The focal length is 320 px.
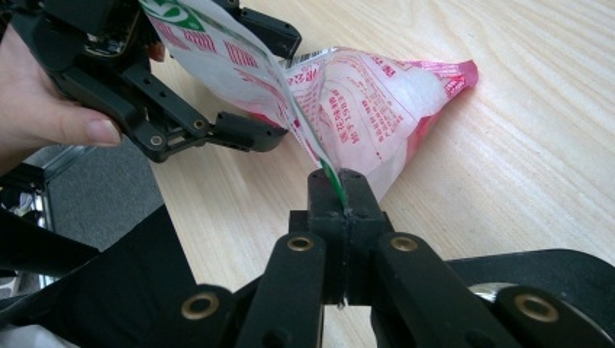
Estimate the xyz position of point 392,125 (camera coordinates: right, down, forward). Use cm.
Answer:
(4.6, -2.6, 17.1)

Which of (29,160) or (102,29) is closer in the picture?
(102,29)

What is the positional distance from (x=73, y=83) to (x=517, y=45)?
25.5 centimetres

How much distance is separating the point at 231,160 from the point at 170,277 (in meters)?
0.160

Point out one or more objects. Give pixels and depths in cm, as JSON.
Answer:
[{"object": "bag", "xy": [363, 93], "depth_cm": 17.3}]

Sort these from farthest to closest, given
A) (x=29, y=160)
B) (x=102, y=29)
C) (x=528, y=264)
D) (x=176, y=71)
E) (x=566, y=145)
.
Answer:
(x=29, y=160), (x=176, y=71), (x=566, y=145), (x=102, y=29), (x=528, y=264)

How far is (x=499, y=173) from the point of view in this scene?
182mm

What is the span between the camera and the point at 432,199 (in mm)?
189

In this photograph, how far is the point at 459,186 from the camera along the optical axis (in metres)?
0.187

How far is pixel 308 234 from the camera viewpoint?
0.077 m

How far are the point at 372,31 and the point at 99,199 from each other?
1.200 m

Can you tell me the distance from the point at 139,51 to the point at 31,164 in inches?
59.16

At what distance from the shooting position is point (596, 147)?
0.171m

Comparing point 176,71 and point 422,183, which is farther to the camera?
point 176,71

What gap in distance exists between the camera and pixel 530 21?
0.674 ft

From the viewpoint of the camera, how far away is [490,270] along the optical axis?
0.318 ft

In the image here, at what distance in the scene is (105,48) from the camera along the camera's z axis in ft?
0.480

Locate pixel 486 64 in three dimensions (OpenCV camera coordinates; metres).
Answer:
(0.118, -0.072, 0.205)
